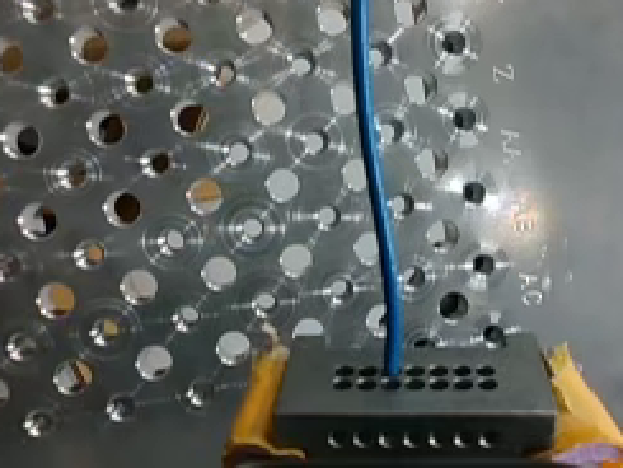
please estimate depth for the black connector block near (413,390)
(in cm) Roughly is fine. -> 11 cm
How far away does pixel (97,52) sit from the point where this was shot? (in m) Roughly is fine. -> 0.20 m
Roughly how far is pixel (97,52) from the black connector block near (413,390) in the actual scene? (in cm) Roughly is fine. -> 13 cm
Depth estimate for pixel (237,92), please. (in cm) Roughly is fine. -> 20 cm
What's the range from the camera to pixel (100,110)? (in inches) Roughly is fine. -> 8 in
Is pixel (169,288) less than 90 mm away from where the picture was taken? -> No
